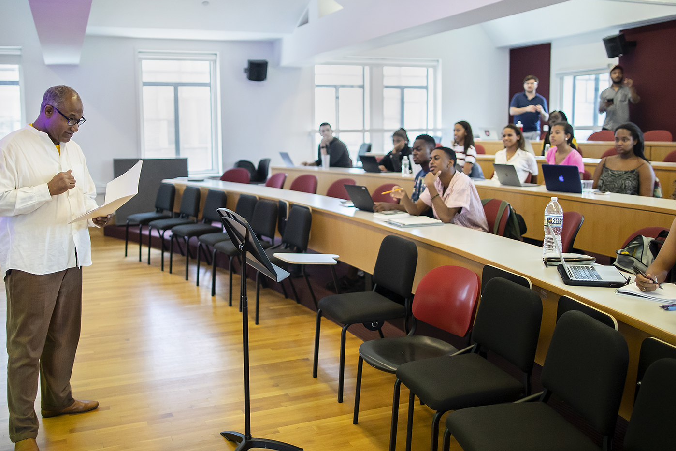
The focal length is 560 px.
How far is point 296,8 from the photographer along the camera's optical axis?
8.77 m

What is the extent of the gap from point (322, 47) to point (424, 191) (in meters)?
4.68

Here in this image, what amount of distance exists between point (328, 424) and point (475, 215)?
1832 mm

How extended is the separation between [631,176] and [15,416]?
4.54 meters

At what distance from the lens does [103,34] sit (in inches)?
340

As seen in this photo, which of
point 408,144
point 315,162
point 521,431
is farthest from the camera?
point 315,162

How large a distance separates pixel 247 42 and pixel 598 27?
5.96 metres

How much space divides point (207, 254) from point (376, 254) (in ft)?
10.1

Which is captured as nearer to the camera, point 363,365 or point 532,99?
point 363,365

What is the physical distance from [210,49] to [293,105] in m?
1.76

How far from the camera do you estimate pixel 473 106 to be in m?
11.7

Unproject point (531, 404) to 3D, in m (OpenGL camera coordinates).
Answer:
(0.67, -0.62, -2.02)

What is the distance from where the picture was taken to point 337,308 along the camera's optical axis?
10.2ft

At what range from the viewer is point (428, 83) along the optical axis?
37.5ft

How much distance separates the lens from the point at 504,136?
19.1ft

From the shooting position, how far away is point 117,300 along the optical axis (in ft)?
16.5

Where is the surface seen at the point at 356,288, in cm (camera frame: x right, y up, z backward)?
(16, -55, -495)

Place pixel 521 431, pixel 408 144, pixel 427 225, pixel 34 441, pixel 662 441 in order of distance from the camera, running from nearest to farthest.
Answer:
pixel 662 441 → pixel 521 431 → pixel 34 441 → pixel 427 225 → pixel 408 144

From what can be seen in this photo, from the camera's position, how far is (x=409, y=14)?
6025 mm

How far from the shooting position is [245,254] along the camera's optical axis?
249cm

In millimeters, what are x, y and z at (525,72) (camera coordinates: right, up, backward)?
(3775, 3093, -11301)

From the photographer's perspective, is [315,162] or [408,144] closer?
[408,144]

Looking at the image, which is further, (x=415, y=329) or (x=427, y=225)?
(x=427, y=225)
